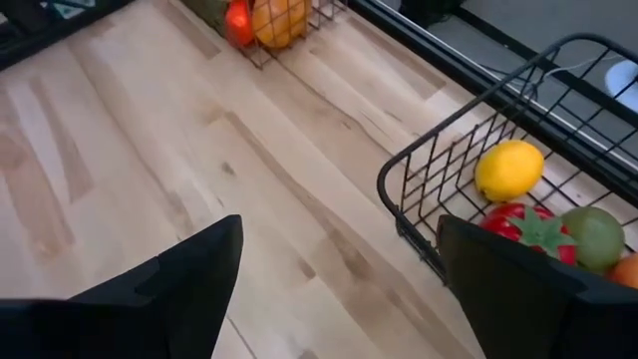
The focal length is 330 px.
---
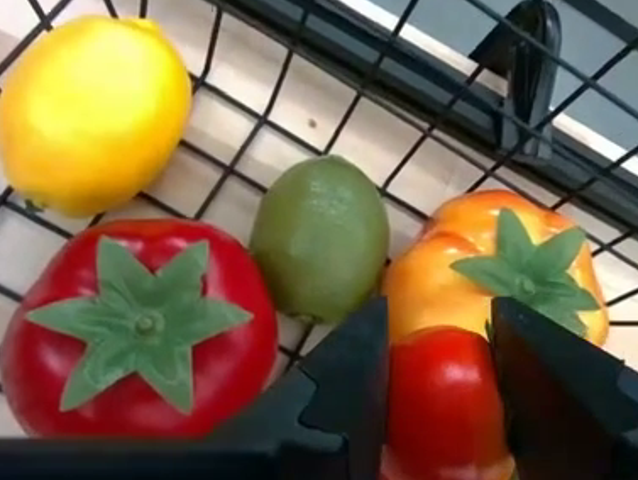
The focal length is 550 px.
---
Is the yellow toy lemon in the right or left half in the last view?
left
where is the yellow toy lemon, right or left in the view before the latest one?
right
